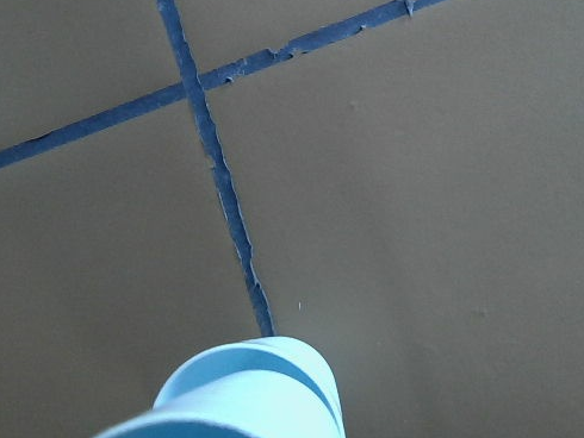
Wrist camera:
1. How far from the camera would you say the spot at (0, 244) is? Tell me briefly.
32.4 centimeters from the camera.
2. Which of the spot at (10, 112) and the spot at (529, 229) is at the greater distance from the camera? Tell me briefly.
The spot at (10, 112), by depth.
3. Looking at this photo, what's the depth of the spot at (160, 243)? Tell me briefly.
Roughly 30.9 centimeters.
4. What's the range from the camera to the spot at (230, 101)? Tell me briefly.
Close to 30.6 centimeters.
